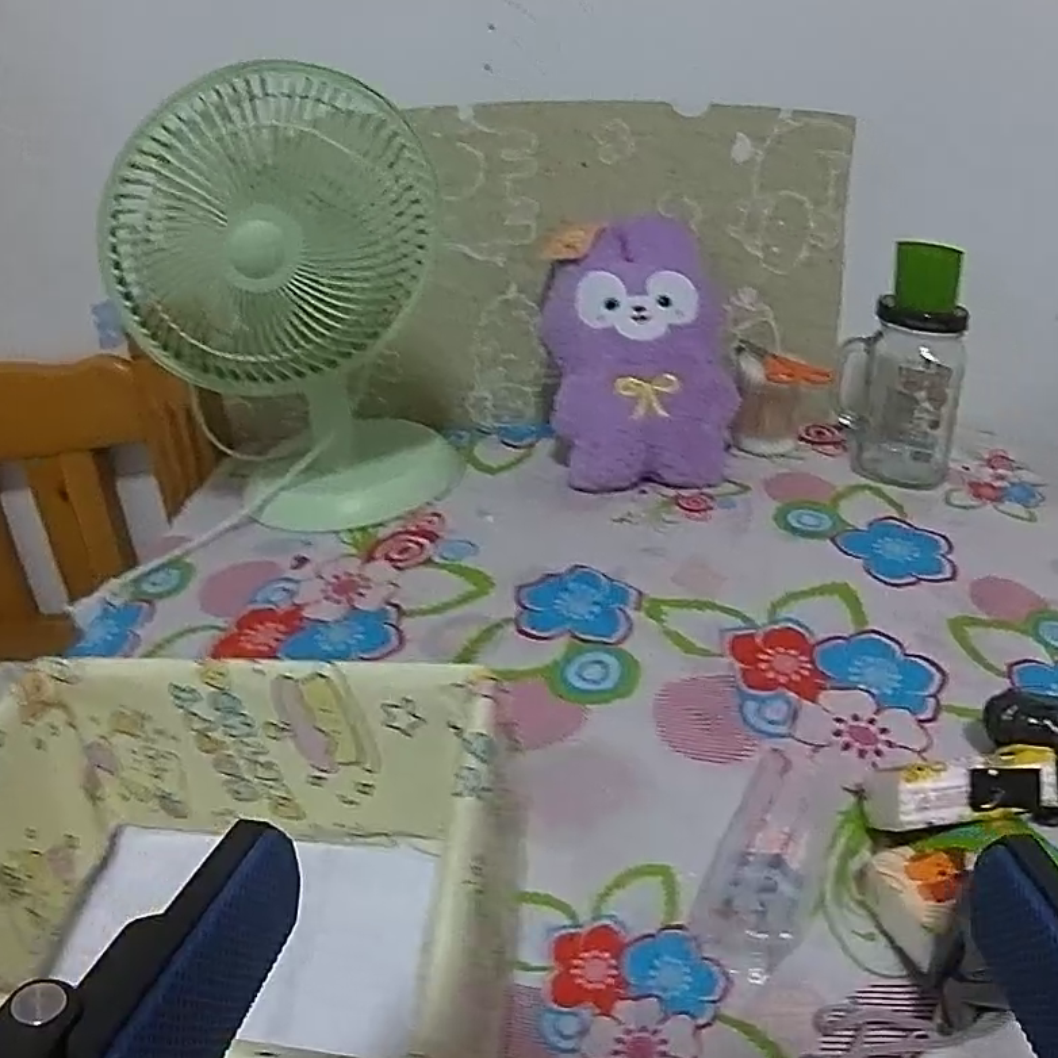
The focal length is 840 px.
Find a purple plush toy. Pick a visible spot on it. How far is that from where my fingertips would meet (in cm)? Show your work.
Where the fingertips would meet: pixel (629, 810), depth ≈ 13.1 cm
Purple plush toy: pixel (648, 395), depth ≈ 58.5 cm
Forward = object depth - fingertip depth = 58.5 - 13.1 = 45.4 cm
Right of the fingertips ≈ 1.3 cm
Down from the fingertips ≈ -17.6 cm
Total distance = √(forward² + right² + down²) = √(45.4² + 1.3² + (-17.6)²) = 48.7 cm
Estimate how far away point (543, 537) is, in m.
0.551
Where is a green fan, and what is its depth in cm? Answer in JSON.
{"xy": [265, 232], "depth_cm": 40.6}
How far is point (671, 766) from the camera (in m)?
0.372
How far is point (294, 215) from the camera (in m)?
0.414
